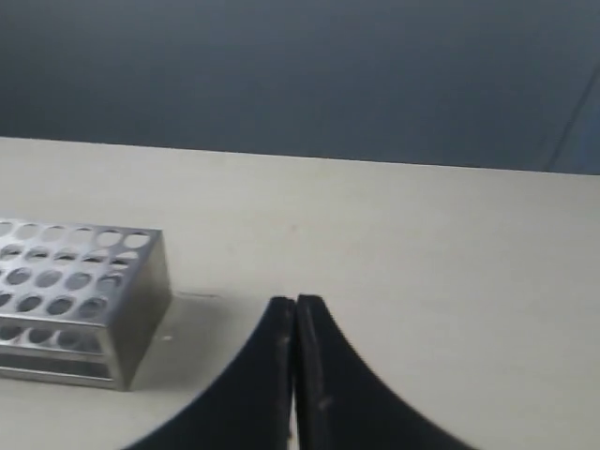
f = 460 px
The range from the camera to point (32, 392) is 39.2 centimeters.
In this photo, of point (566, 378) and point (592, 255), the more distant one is point (592, 255).
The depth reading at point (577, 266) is 51.6 centimeters.
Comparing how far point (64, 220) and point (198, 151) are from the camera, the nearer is point (64, 220).
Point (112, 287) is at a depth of 37.1 centimeters.
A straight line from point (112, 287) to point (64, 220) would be 26.3 centimeters long.
